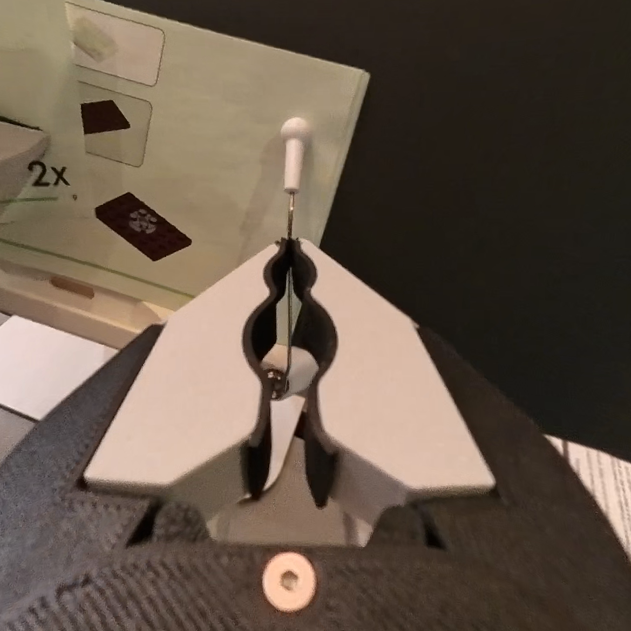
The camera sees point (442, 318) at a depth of 17 centimetres.
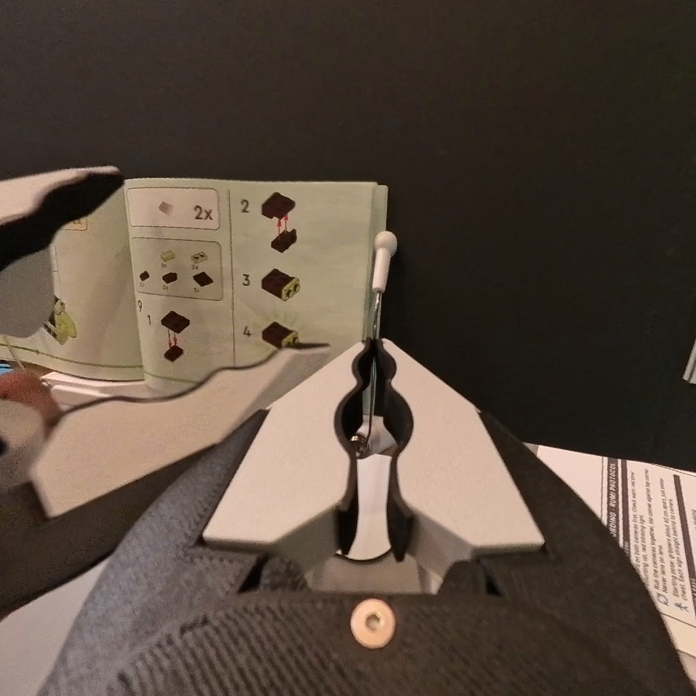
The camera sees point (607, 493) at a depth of 27 centimetres.
